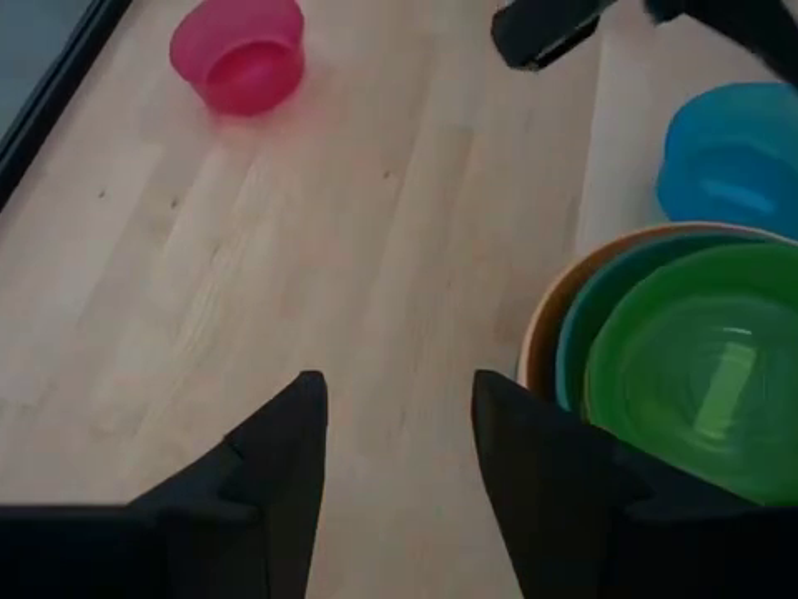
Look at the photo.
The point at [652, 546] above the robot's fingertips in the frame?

No.

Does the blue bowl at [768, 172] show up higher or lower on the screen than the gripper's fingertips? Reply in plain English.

The blue bowl at [768, 172] is higher in the picture.

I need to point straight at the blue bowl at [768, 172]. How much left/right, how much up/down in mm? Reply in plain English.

Lining the jaws up with the blue bowl at [768, 172] requires a translation of 275 millimeters right and 16 millimeters up.

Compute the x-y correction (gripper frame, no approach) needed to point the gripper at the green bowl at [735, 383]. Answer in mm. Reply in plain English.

The in-plane displacement from the gripper axis to the green bowl at [735, 383] amounts to 163 millimeters right and 61 millimeters down.

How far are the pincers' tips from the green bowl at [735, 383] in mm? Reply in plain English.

The gap from the gripper tips to the green bowl at [735, 383] is around 212 millimeters.

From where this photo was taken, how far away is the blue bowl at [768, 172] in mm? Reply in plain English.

The depth of the blue bowl at [768, 172] is 369 millimeters.

